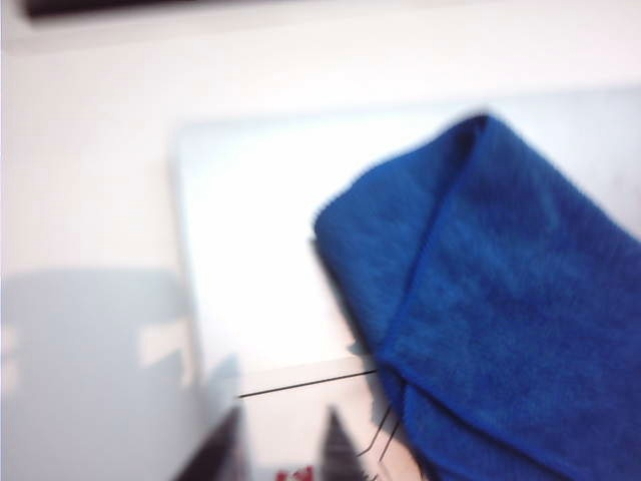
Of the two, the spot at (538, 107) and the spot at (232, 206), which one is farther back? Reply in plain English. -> My answer is the spot at (538, 107).
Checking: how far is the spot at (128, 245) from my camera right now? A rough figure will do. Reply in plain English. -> Roughly 237 millimeters.
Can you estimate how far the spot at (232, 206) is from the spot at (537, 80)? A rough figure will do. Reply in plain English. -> Around 213 millimeters.
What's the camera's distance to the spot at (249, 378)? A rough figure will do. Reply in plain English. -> Approximately 209 millimeters.
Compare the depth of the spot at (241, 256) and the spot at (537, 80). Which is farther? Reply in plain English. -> The spot at (537, 80) is further.
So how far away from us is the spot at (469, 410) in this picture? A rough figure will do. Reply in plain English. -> 200 millimeters from the camera.
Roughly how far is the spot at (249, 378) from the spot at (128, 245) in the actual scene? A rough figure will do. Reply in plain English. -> Just about 95 millimeters.
